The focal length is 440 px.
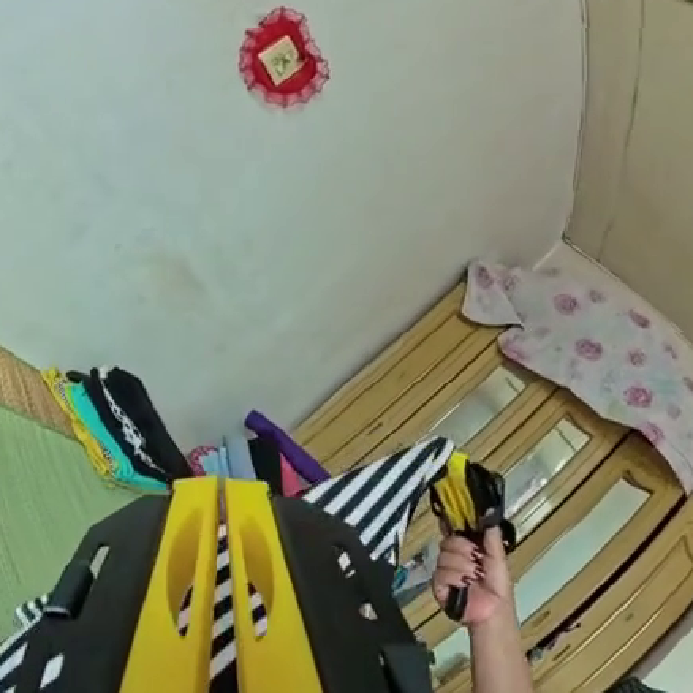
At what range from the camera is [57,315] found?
1259 millimetres

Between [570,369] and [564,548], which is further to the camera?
[570,369]

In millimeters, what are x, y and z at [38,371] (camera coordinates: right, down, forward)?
(-1004, 21, 1255)

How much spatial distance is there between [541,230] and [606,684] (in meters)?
3.040

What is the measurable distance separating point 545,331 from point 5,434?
8.709 ft

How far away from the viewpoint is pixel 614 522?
6.587 ft

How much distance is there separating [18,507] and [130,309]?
3.017 feet

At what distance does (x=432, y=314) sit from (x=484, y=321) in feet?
1.070

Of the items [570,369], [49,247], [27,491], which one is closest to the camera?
[27,491]

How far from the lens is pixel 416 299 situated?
9.250ft

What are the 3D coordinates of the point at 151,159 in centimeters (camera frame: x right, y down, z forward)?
(-53.6, -60.1, 124.7)

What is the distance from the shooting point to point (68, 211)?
113.3 centimetres

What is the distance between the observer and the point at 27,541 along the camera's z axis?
61.3 cm

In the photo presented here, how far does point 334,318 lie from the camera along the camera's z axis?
7.737 feet

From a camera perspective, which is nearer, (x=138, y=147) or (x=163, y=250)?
(x=138, y=147)

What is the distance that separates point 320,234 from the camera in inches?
76.34

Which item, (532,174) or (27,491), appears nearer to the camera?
(27,491)

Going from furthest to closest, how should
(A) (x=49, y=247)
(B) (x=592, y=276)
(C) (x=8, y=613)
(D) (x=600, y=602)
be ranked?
(B) (x=592, y=276)
(D) (x=600, y=602)
(A) (x=49, y=247)
(C) (x=8, y=613)

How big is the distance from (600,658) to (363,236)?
225.6 centimetres

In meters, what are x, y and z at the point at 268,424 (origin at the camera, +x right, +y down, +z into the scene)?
(-0.367, 0.365, 2.077)

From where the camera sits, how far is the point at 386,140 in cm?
188.8

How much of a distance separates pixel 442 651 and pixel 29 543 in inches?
76.51

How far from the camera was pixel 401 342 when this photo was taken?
2791 millimetres
